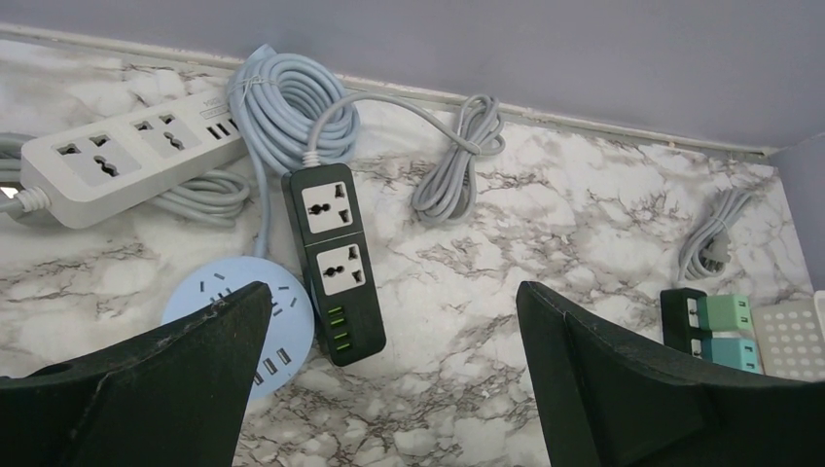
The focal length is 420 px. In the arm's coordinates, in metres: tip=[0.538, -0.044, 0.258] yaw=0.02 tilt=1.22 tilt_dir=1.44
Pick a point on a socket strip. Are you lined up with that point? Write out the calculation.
Socket strip: pixel (101, 165)
Where the gripper would land if it went straight down: (302, 339)
Offset right in the picture ≈ -0.141 m
Offset up in the picture ≈ 0.099 m
Picture right, in the arm's axes = (cos(yaw), sin(yaw)) = (cos(0.02), sin(0.02)) = (1.000, 0.020)
Picture up, in the arm's axes = (-sin(yaw), cos(yaw)) = (-0.020, 1.000)
Move = offset right * picture right + offset up * picture up = -0.141 * (1.000, 0.020) + 0.099 * (-0.020, 1.000) = (-0.143, 0.096) m
Target = tip + move = (0.538, -0.044) + (-0.143, 0.096) = (0.395, 0.052) m
Length of the move = sqrt((-0.143)^2 + 0.096^2) = 0.172 m
Lined up (within 0.02 m)? 0.172 >= 0.02, so no
